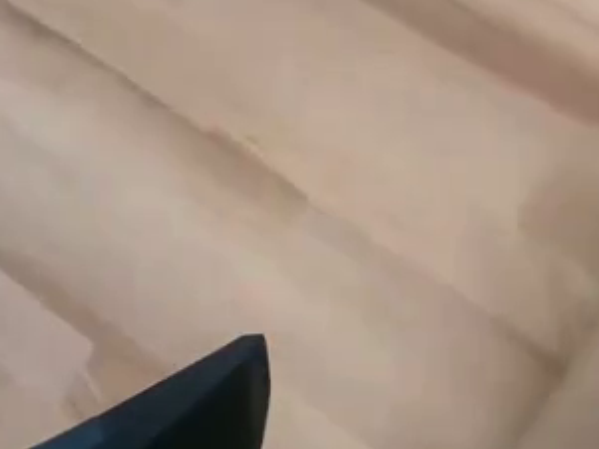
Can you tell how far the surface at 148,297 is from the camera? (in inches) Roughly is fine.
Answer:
15
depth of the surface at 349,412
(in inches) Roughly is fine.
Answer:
13
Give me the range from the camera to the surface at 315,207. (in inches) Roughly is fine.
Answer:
14
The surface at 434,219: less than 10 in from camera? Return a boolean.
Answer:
false
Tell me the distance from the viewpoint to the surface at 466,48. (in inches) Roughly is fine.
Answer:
14
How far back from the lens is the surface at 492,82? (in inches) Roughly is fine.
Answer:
14
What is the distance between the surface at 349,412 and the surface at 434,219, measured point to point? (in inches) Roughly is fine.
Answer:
4
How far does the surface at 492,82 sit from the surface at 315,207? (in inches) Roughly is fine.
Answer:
5
